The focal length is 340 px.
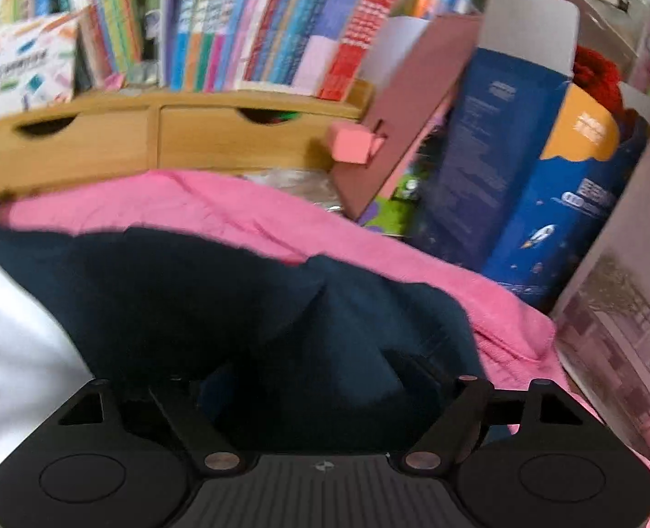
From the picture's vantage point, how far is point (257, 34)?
298 millimetres

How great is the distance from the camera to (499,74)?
0.201m

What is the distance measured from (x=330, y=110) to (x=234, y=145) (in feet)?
0.367

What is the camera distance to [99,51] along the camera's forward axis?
0.236 metres

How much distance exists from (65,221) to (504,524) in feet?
0.969

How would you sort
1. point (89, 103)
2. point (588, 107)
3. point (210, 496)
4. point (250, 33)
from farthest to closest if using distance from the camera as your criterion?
point (250, 33), point (89, 103), point (588, 107), point (210, 496)

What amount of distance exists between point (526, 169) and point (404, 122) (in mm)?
129

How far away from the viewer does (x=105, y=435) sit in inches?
2.14

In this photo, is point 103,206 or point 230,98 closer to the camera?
point 103,206

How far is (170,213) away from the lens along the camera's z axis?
239 mm

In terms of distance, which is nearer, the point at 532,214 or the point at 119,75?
the point at 532,214

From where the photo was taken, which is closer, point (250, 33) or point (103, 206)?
point (103, 206)

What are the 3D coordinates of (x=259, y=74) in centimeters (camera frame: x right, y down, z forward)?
(-7.1, -20.7, 32.7)

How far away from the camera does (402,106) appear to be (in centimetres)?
29.7

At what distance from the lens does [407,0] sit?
0.307 metres

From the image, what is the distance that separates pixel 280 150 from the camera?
1.143ft

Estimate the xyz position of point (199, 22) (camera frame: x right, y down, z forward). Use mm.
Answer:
(-121, -236, 255)

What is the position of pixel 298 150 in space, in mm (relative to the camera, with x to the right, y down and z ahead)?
(-29, -123, 357)

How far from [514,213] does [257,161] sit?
0.252 meters

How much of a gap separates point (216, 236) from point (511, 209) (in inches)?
8.11

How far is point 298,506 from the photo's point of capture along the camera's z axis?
4.3cm

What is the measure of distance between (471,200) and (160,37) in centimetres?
33.9

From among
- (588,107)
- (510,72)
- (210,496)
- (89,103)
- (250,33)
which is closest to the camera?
(210,496)
